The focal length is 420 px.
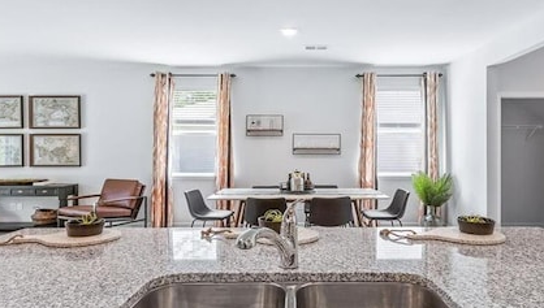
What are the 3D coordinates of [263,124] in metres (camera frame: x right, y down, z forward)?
(-0.12, -0.46, 6.35)

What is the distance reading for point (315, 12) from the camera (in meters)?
3.79

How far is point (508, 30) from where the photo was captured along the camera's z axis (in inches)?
168

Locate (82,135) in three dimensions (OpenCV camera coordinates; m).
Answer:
(-2.89, -0.29, 6.56)

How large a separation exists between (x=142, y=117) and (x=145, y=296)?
5.59 metres

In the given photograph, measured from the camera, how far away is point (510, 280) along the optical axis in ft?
3.80

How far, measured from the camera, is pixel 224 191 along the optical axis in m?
5.22

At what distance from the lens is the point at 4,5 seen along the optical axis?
12.3 ft

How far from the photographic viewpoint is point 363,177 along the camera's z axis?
6.17 meters

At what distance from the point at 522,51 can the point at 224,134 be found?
3999 millimetres

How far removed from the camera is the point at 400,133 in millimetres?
6340

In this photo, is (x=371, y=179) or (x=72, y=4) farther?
(x=371, y=179)

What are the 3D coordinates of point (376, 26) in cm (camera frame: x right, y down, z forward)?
(109, -132, 420)

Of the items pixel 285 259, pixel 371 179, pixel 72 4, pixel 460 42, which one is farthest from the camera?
pixel 371 179

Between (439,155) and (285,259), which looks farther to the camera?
(439,155)

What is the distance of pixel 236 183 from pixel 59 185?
2.54 metres

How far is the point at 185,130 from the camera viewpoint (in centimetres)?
653

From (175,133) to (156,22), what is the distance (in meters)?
2.54

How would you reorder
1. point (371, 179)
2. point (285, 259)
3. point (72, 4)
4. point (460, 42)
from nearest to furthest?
point (285, 259), point (72, 4), point (460, 42), point (371, 179)

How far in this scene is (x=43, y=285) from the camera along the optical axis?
1.20 meters

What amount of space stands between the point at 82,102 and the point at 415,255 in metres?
6.21

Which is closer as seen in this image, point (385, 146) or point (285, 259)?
point (285, 259)

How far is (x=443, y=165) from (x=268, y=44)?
3287 millimetres
